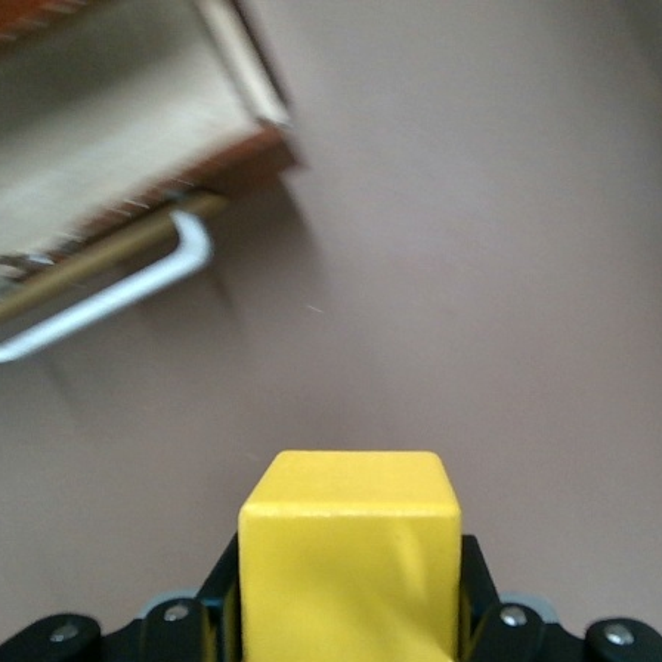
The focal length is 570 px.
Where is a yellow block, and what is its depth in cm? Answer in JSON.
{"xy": [350, 535], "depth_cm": 12.6}
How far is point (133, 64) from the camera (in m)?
0.38
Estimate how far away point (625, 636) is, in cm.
10.4
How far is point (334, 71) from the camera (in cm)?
51.1
